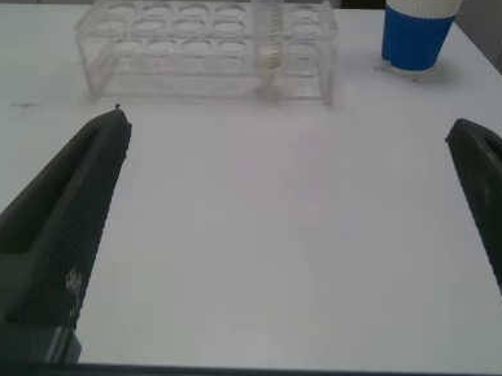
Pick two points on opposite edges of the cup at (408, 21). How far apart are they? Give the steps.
Real span ≈ 6.4 cm
Edges: (385, 20), (451, 25)
Span in pixels = √((451 - 385)² + (25 - 20)²) = 66 px
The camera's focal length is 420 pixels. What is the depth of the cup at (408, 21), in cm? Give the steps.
Distance = focal length · real span / span in pixels = 420 · 6.4 / 66 = 40.7 cm
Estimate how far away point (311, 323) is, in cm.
24.2
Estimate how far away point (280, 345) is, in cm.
23.3
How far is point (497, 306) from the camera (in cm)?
25.2
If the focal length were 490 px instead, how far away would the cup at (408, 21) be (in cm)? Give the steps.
Distance = focal length · real span / span in pixels = 490 · 6.4 / 66 = 47.5 cm
